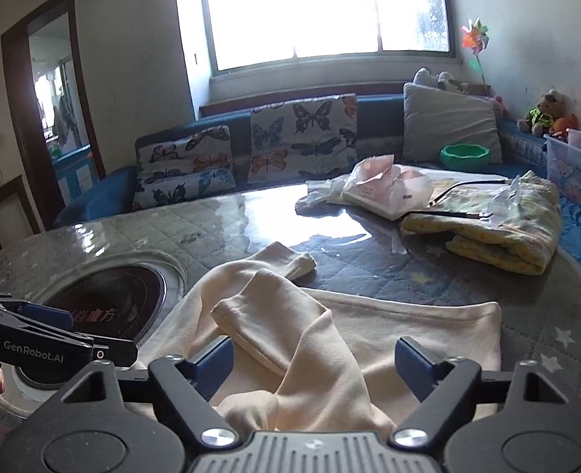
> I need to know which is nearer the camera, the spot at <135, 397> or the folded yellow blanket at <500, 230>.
the spot at <135, 397>
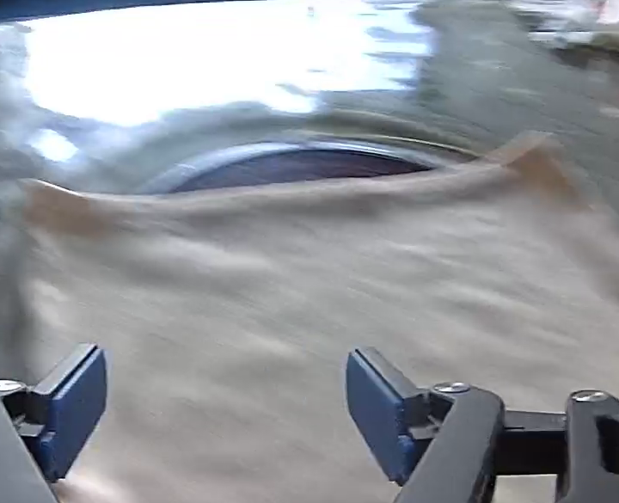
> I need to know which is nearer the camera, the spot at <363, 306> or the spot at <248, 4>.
the spot at <363, 306>
